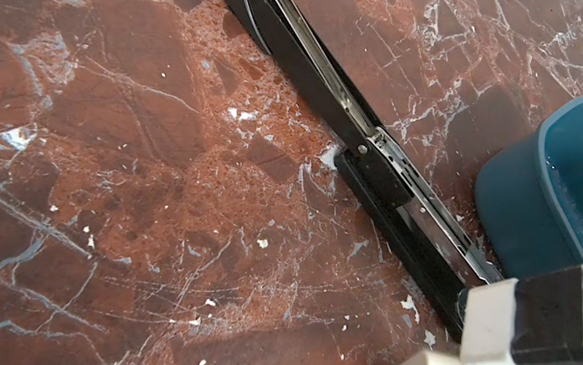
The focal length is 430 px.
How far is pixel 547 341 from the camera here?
0.138 metres

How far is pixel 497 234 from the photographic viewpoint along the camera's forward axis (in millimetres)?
327

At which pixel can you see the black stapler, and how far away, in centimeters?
(309, 37), 26.7 centimeters

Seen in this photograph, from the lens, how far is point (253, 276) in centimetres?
22.8

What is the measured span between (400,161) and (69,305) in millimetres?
199

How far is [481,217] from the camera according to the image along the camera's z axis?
33.7 centimetres

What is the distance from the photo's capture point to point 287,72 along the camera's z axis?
27.8 centimetres

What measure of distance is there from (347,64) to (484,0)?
24.6 centimetres

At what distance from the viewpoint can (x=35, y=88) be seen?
201 mm

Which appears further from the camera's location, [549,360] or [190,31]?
[190,31]

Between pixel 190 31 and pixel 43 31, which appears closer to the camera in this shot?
pixel 43 31

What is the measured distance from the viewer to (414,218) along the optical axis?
28.2cm

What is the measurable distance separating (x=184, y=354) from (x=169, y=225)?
0.057 meters

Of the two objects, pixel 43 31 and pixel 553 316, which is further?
pixel 43 31

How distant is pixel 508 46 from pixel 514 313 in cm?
39.6

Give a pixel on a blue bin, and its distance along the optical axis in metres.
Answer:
(543, 177), 0.286 metres

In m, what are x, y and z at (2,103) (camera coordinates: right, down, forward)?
(-0.127, -0.033, 0.191)

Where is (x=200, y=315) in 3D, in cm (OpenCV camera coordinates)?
(-4.4, 5.9, 20.7)

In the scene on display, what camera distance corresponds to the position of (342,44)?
0.325 metres
